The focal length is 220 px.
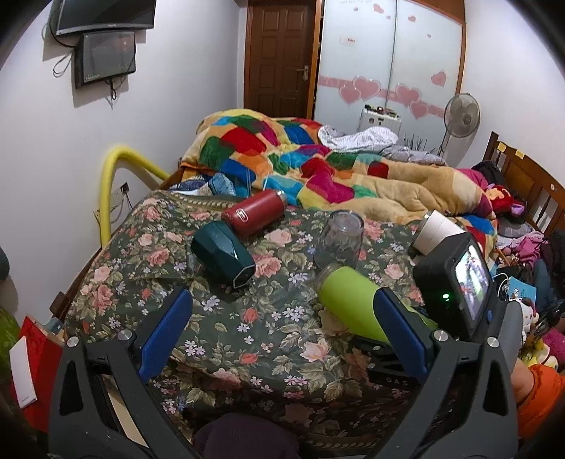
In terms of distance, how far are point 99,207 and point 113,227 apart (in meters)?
0.21

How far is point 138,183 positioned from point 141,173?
0.238ft

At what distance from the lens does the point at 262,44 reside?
198.5 centimetres

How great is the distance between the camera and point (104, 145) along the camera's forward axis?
0.84 m

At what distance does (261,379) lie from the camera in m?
0.21

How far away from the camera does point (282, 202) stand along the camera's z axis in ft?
1.32

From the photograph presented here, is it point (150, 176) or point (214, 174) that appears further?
point (150, 176)

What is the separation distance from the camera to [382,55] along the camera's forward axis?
55.75 inches

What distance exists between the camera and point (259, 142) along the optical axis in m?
0.79

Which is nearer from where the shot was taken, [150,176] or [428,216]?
[428,216]

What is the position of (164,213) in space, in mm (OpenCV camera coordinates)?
(-319, -37, 523)

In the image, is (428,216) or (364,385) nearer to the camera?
(364,385)

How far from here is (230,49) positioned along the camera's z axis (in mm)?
1888

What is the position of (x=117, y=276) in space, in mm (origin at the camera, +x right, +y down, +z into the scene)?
(-340, 101, 341)

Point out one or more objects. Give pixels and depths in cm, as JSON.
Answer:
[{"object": "patchwork blanket", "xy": [317, 166], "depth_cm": 73.7}, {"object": "floral bedspread", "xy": [225, 328], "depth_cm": 26.1}]

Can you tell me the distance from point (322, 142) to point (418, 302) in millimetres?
906

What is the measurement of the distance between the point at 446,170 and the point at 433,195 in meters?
0.12

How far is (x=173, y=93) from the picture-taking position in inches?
51.14
